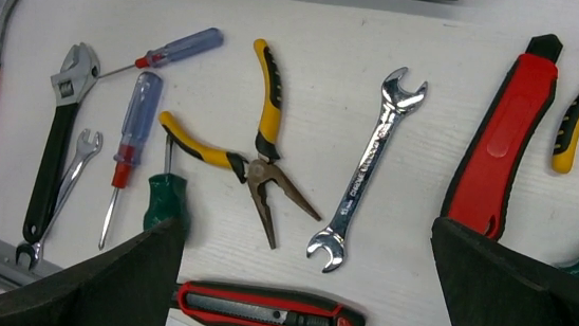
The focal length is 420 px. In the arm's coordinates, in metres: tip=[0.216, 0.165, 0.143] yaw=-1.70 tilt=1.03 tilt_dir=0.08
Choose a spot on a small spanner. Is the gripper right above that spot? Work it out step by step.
Small spanner: at (397, 103)
Spot straight below the gripper: (378, 229)
Offset right in the picture ≈ 0.018 m
Offset up in the picture ≈ 0.089 m
Picture right, in the arm's axes = (cos(yaw), sin(yaw)) = (cos(-1.70), sin(-1.70)) = (-0.129, -0.992)
Picture up, in the arm's axes = (-sin(yaw), cos(yaw)) = (0.992, -0.129)
Move = offset right × picture right + offset up × picture up = 0.018 × (-0.129, -0.992) + 0.089 × (0.992, -0.129) = (0.086, -0.029) m
Goal = tip + move = (0.216, 0.165) + (0.086, -0.029) = (0.302, 0.136) m
Length of the move = √(0.086² + (-0.029)²) = 0.091 m
Lined up (within 0.02 m)? 0.091 ≥ 0.02, so no
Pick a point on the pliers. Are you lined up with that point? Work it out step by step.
Pliers: at (259, 171)
Spot straight below the gripper: (378, 229)
Offset right in the picture ≈ -0.087 m
Offset up in the picture ≈ 0.044 m
Picture right, in the arm's axes = (cos(yaw), sin(yaw)) = (cos(-1.70), sin(-1.70)) = (-0.129, -0.992)
Picture up, in the arm's axes = (-sin(yaw), cos(yaw)) = (0.992, -0.129)
Move = offset right × picture right + offset up × picture up = -0.087 × (-0.129, -0.992) + 0.044 × (0.992, -0.129) = (0.055, 0.081) m
Goal = tip + move = (0.216, 0.165) + (0.055, 0.081) = (0.271, 0.246) m
Length of the move = √(0.055² + 0.081²) = 0.098 m
Lined up (within 0.02 m)? 0.098 ≥ 0.02, so no
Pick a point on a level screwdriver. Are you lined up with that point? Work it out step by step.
Level screwdriver: at (147, 93)
Spot straight below the gripper: (378, 229)
Offset right in the picture ≈ -0.191 m
Offset up in the picture ≈ 0.116 m
Picture right, in the arm's axes = (cos(yaw), sin(yaw)) = (cos(-1.70), sin(-1.70)) = (-0.129, -0.992)
Picture up, in the arm's axes = (-sin(yaw), cos(yaw)) = (0.992, -0.129)
Move = offset right × picture right + offset up × picture up = -0.191 × (-0.129, -0.992) + 0.116 × (0.992, -0.129) = (0.140, 0.175) m
Goal = tip + move = (0.216, 0.165) + (0.140, 0.175) = (0.356, 0.340) m
Length of the move = √(0.140² + 0.175²) = 0.224 m
Lined up (within 0.02 m)? 0.224 ≥ 0.02, so no
